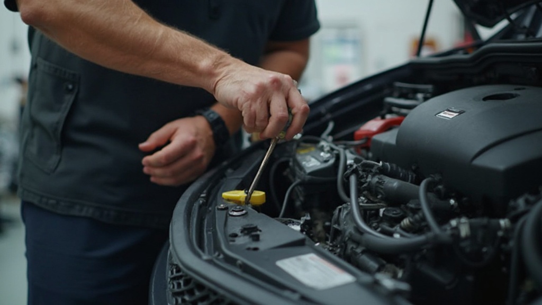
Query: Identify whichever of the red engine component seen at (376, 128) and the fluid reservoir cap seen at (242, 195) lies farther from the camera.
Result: the red engine component
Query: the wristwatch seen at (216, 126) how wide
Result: 0.04 metres
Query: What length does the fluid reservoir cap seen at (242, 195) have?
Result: 0.09 metres
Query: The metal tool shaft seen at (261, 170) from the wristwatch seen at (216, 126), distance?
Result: 0.38 metres
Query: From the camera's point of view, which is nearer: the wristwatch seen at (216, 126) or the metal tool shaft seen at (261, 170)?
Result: the metal tool shaft
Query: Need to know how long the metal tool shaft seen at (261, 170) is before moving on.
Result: 0.16 metres
